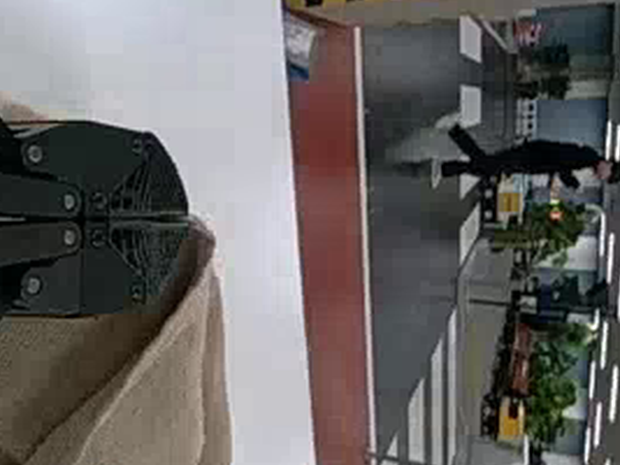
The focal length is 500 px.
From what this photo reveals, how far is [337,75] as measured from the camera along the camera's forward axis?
2.830 m

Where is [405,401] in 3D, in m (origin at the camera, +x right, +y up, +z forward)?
(0.850, -1.490, 4.432)

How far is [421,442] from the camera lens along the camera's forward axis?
499.4 cm

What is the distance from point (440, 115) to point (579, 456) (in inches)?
364.92

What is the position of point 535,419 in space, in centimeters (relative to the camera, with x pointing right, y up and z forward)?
(426.6, -354.4, 922.6)

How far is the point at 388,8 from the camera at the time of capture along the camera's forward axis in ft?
7.579

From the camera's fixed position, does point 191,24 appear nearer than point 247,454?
Yes

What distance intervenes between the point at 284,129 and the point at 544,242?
29.307ft

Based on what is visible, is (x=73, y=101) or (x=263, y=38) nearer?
(x=73, y=101)

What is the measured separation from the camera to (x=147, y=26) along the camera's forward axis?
406 millimetres

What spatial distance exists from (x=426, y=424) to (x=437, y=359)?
30.01 inches

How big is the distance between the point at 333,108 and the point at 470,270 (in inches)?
203.30

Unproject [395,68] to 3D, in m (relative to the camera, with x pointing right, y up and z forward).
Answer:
(0.659, 1.251, 3.761)

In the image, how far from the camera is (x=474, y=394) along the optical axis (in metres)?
7.857

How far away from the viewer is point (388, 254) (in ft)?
12.489

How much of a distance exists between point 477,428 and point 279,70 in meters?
8.880

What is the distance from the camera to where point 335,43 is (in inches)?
108.48

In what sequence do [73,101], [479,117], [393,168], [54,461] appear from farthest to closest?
[479,117], [393,168], [73,101], [54,461]

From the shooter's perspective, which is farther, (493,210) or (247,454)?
(493,210)

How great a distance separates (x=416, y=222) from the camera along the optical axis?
4538 mm

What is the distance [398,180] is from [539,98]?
9923 mm

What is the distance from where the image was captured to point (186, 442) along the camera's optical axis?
376 mm

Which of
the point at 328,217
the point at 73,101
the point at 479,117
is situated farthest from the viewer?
the point at 479,117
